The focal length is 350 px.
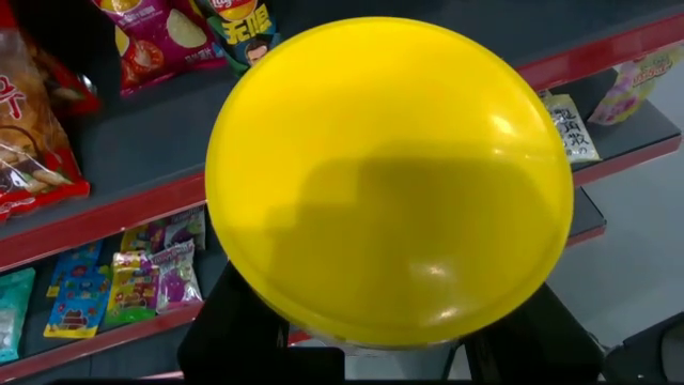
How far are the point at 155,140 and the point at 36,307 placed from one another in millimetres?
661

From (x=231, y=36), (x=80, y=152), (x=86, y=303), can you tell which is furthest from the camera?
(x=86, y=303)

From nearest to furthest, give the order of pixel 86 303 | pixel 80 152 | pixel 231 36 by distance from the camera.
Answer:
pixel 231 36, pixel 80 152, pixel 86 303

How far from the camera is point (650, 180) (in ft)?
3.767

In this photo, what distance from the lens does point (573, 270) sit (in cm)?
106.9

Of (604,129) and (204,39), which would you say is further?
(604,129)

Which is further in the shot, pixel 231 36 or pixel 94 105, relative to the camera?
pixel 94 105

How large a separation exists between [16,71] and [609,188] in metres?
1.470

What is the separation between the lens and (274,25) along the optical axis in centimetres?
34.6

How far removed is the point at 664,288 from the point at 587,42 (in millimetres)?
1022

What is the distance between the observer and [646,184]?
1.144m

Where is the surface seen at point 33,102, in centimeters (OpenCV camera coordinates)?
(-36.9, -11.2, 40.1)

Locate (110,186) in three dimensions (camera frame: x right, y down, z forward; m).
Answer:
(-0.276, -0.013, 0.400)

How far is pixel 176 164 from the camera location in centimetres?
39.8

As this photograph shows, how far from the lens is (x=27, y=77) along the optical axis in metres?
0.406

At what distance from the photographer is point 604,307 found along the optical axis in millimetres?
1028

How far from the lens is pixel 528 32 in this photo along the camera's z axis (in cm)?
42.2

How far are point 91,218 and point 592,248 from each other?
4.199ft

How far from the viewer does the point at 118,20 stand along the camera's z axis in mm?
417

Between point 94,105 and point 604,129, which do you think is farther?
point 604,129

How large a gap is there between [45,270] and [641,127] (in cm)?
145.5

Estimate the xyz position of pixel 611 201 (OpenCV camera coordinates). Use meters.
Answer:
(0.867, 0.013, 1.134)

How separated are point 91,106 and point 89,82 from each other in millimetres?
35
